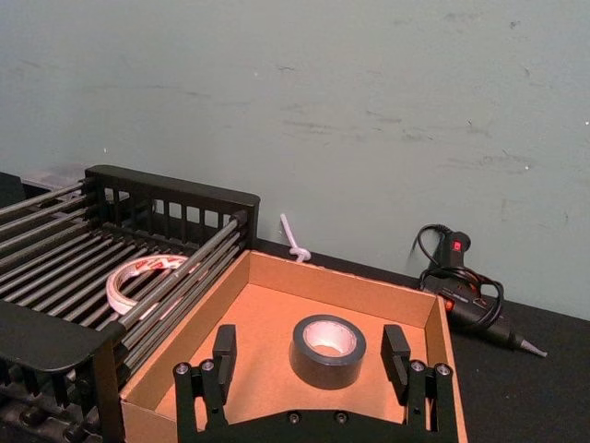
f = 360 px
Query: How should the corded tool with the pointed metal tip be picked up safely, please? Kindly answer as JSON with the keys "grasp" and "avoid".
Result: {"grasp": "the black body, gently and clear of the looped cord", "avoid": "the pointed metal tip, which could be hot, and pulling on the cord"}
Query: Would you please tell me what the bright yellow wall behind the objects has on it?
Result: The wall is actually a greyish colour rather than bright yellow, and it has dark scuffs and marks on it.
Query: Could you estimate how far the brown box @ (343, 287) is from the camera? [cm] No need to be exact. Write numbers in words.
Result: Thirty-six centimetres
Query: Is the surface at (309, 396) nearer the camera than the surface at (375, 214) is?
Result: Yes
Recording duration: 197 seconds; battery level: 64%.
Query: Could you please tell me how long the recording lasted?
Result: The recording lasted 197 seconds.
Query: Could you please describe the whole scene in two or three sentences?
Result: An open cardboard box holding a roll of grey tape sits on a dark surface, with the gripper's black fingers in the foreground. To the left is a black rack with metal bars and a white and red ring-shaped roll resting on it, and to the right is a black corded tool with a pointed metal tip. A scuffed, greyish wall fills the background.
